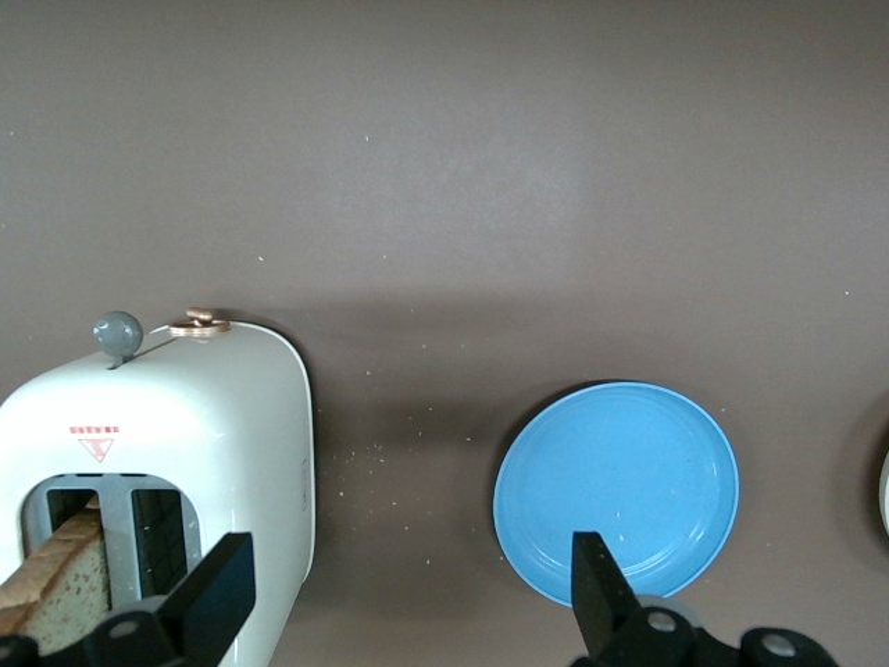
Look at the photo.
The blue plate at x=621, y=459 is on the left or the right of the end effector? right
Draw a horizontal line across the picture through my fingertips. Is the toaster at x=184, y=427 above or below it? above
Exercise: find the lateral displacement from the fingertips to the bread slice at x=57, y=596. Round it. left 7 in
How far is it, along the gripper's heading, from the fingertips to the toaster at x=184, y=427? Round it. approx. 4 in
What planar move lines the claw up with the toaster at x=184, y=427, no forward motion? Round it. left 5 in; up 0 in
